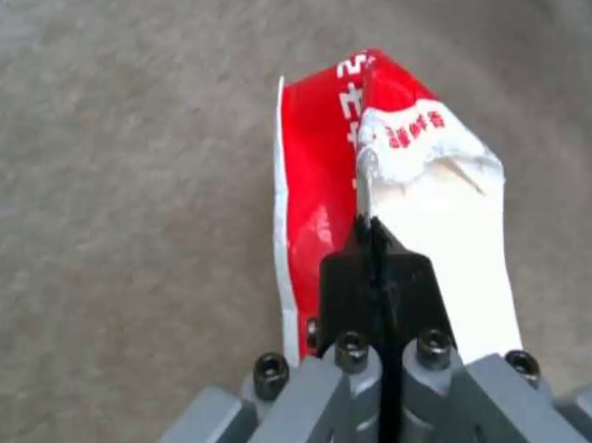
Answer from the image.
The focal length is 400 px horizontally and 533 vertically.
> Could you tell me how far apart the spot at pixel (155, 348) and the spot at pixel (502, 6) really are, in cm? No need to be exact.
46 centimeters
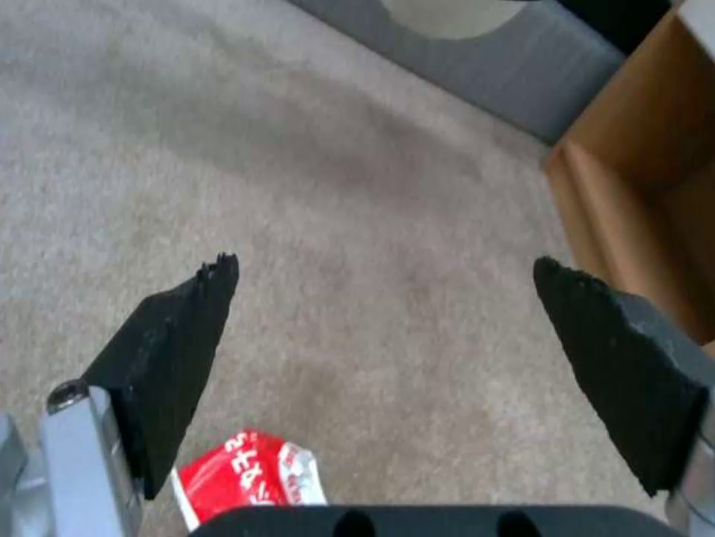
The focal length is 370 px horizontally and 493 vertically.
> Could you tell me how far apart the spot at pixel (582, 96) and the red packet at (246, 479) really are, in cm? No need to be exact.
84 centimeters
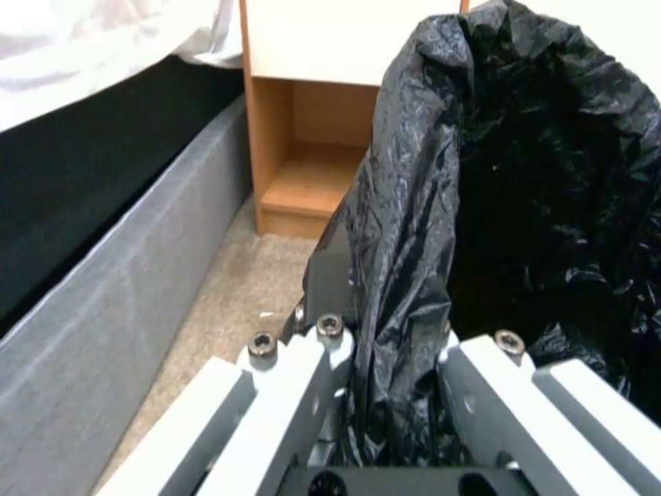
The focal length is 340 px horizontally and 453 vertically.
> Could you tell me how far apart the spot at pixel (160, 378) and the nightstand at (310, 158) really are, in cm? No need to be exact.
57 centimeters
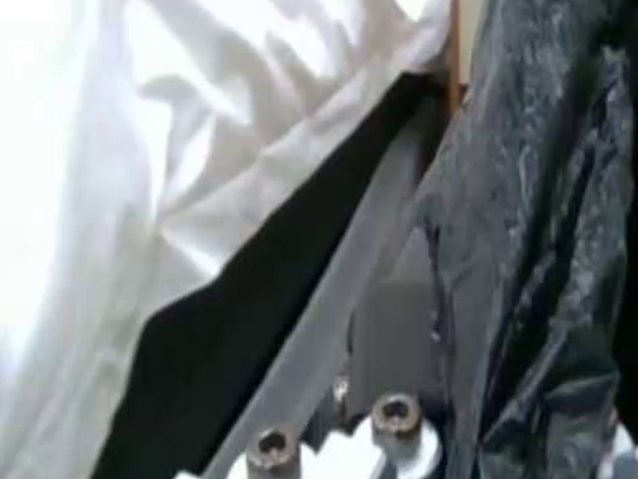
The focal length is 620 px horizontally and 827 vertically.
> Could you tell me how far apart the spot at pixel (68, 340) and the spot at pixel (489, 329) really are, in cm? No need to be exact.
23 centimeters
